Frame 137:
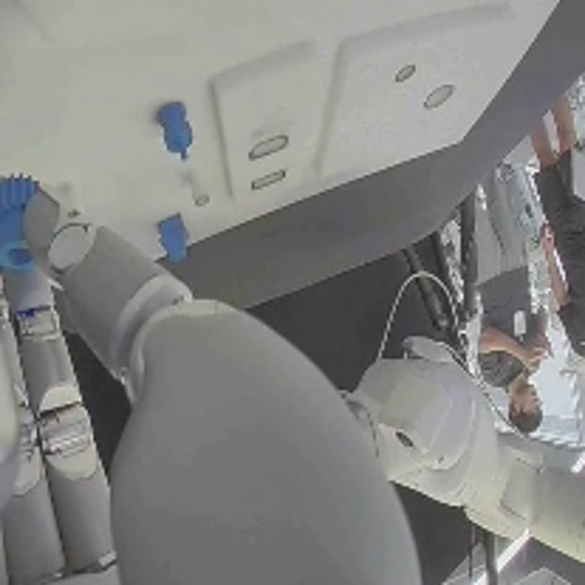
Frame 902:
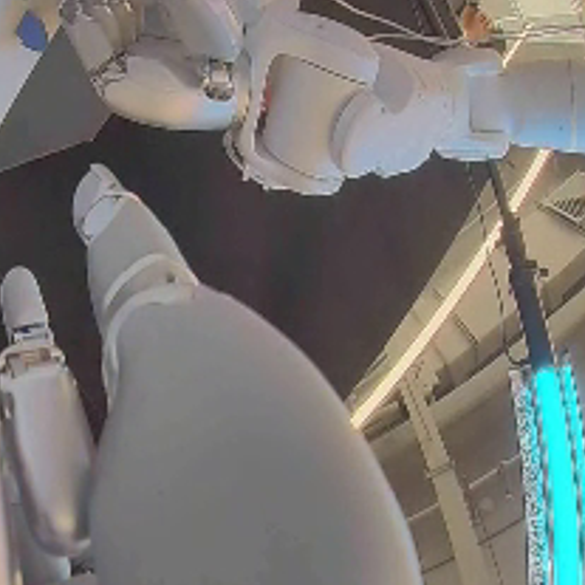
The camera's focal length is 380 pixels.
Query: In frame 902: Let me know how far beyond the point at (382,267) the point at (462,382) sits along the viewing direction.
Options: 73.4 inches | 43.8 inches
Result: 73.4 inches
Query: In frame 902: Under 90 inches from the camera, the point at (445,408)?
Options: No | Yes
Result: No
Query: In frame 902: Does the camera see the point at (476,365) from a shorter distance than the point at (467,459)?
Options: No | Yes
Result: No
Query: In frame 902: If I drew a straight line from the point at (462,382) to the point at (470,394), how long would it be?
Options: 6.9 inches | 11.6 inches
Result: 6.9 inches
